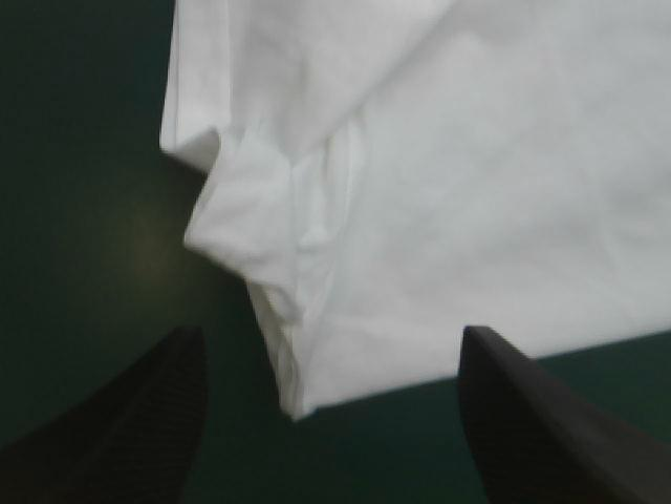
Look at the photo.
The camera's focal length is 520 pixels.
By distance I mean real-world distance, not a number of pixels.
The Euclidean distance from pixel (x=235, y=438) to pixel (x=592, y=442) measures 21.1 cm.
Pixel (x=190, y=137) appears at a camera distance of 22.3 cm.
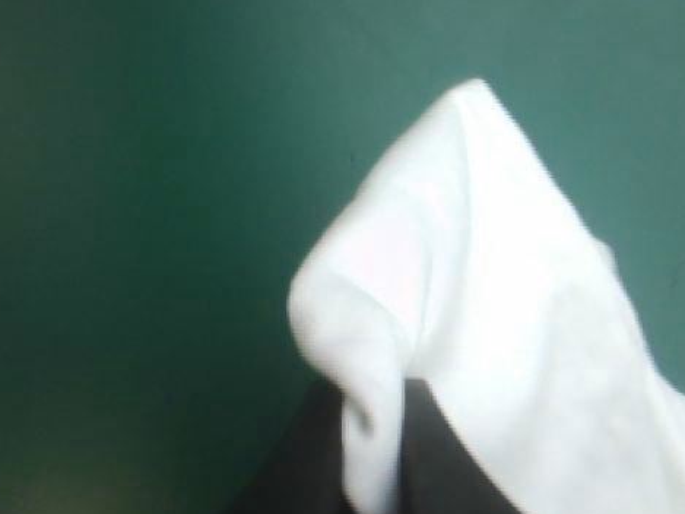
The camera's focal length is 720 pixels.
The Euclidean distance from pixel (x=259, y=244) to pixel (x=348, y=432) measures 15.0 cm.
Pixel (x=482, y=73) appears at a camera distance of 24.3 cm.
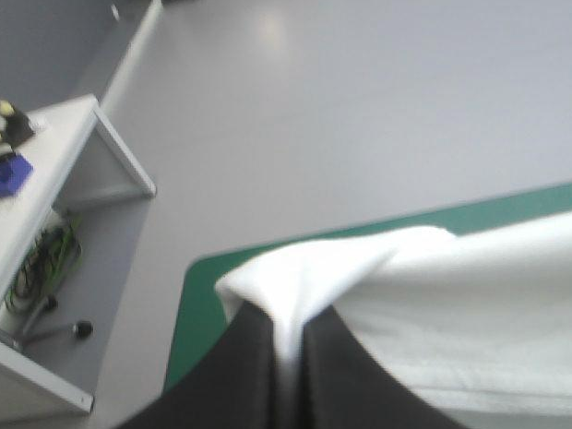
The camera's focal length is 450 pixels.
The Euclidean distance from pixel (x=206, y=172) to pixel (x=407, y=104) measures 108.3 cm.
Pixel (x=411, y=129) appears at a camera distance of 204.6 cm.
